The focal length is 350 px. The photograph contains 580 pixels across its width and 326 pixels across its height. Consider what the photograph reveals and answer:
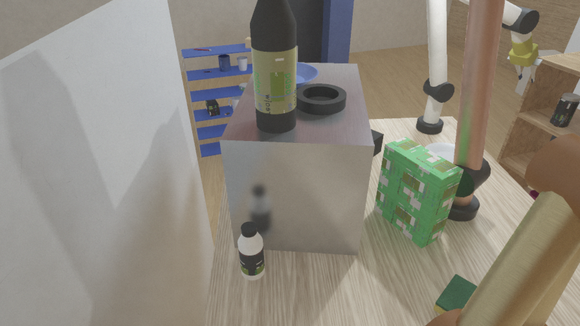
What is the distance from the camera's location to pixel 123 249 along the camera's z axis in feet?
2.173

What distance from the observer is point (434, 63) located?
1.070 metres

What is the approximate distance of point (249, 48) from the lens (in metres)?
2.344

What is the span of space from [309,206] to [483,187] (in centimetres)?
55.5

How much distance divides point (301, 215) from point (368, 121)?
0.229 m

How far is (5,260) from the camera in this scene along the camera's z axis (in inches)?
14.69

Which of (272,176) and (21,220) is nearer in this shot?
(21,220)

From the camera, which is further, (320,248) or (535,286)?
(320,248)

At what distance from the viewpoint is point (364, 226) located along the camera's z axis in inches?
33.09

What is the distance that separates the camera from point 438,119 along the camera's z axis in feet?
3.907

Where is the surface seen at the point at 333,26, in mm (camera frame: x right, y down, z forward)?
(296, -924, 2378)

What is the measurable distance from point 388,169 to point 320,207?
0.669 ft

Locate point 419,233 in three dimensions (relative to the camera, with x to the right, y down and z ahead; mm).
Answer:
(285, 156, 774)

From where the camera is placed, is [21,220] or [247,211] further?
[247,211]

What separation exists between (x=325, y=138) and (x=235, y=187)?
20.3 cm

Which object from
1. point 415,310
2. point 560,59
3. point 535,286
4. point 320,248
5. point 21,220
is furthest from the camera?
point 560,59

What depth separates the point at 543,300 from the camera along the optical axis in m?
0.420

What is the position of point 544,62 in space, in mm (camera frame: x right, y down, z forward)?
(1018, -403, 1405)

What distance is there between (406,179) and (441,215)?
0.347 feet

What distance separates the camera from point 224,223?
0.853m

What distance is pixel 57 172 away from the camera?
47.0 centimetres

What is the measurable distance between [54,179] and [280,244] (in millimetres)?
451

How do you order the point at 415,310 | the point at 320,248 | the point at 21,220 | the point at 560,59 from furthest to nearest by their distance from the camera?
the point at 560,59 → the point at 320,248 → the point at 415,310 → the point at 21,220
